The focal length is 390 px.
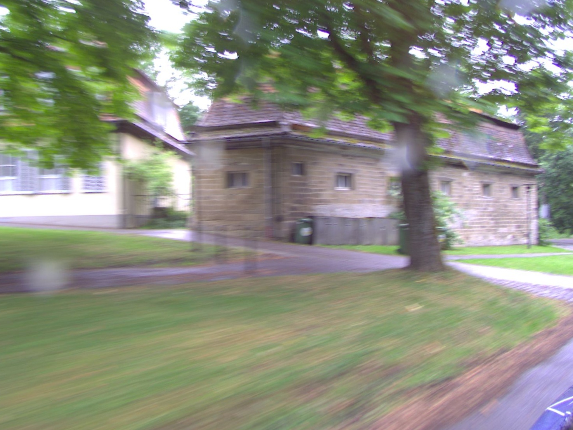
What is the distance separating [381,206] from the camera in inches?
690

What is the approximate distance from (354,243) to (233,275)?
325 inches

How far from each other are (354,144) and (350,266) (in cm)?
750

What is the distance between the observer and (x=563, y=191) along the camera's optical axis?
52.4 metres

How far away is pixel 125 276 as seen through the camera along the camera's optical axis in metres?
6.79

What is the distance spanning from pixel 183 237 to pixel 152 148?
756cm

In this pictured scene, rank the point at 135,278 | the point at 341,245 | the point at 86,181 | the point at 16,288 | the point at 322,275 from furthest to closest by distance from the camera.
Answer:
the point at 86,181, the point at 341,245, the point at 322,275, the point at 135,278, the point at 16,288

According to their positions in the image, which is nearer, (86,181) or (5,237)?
(5,237)

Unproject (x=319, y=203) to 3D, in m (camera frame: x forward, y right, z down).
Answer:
(15.43, 1.27, -0.41)

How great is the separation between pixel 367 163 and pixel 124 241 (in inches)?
423

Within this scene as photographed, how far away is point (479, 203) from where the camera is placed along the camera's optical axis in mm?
22321

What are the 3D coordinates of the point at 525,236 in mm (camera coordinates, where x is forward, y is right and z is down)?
(25444, 14765, 1259)

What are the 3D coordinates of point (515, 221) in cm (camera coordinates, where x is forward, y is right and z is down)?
(2479, 1381, 36)

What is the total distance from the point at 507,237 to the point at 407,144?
19.4m

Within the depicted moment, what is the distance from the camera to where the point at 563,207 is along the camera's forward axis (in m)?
55.8

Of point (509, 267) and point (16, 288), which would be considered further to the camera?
point (509, 267)

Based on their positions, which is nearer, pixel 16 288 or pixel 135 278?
pixel 16 288

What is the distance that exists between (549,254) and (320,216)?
10666mm

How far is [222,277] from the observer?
7195 millimetres

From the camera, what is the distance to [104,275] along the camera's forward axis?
21.9 ft

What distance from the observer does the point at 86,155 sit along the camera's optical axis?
10.5 m

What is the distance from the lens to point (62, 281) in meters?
5.97

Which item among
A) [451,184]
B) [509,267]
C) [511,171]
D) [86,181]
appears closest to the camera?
[509,267]
